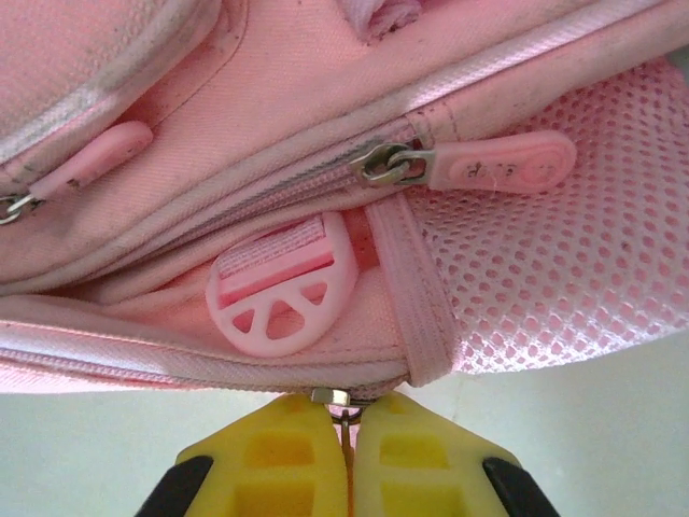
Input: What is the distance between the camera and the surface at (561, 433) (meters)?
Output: 0.157 meters
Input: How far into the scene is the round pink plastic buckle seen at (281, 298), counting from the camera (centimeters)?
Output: 8.6 centimeters
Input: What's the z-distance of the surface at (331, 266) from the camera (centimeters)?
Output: 8.5 centimeters
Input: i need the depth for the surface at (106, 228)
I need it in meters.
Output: 0.095 meters
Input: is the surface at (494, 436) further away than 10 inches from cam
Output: no
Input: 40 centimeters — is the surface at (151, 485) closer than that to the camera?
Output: yes
